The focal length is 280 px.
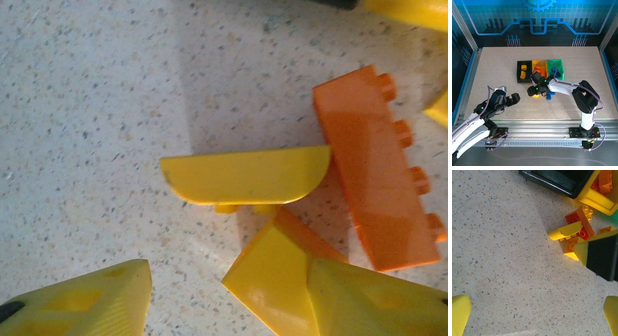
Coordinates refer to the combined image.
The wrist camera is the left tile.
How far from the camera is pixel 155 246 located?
0.149m

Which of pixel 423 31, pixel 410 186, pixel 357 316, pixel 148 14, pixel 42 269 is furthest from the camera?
pixel 42 269

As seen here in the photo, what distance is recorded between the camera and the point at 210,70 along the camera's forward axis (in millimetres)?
131

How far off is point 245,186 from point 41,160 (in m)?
0.143

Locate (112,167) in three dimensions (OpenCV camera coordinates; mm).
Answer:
(-63, -2, 154)

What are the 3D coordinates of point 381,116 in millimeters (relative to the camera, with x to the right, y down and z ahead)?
(48, -17, 83)

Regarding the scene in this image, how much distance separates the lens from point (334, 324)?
74mm

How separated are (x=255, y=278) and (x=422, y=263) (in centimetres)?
5.2

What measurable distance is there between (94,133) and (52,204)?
56mm

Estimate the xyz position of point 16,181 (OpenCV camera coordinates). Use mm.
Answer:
(-137, 7, 178)

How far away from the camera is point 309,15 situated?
11.6cm

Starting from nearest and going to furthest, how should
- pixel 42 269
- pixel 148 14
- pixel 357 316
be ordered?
pixel 357 316 < pixel 148 14 < pixel 42 269

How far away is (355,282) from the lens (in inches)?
2.80

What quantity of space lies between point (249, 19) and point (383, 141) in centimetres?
8.1

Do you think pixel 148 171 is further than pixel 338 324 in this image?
Yes

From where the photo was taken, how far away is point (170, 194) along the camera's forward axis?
0.144 metres

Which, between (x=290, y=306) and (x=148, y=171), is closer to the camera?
(x=290, y=306)

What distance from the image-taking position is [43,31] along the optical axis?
161mm

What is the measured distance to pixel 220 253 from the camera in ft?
0.452

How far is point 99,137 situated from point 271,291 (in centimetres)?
12.3

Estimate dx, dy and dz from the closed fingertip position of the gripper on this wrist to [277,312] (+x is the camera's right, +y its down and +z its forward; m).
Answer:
(0.016, 0.014, 0.001)

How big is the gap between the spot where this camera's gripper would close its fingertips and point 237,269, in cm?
0.4

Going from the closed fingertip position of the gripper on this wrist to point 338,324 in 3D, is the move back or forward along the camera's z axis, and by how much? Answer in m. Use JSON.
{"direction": "back", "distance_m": 0.022}

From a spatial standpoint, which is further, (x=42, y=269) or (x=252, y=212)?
(x=42, y=269)

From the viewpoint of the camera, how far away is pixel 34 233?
0.178 m

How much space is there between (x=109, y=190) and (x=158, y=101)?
5.9 centimetres

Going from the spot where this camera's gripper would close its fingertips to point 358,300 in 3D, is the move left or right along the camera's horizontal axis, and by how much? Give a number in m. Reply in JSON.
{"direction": "right", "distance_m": 0.030}
